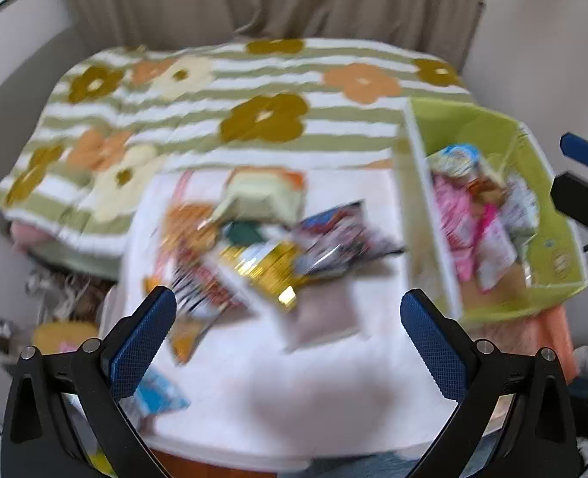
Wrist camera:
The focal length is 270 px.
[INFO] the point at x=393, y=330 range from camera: 0.300m
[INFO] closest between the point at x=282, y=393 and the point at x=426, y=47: the point at x=282, y=393
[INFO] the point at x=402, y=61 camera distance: 0.868m
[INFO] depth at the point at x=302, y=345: 0.283m
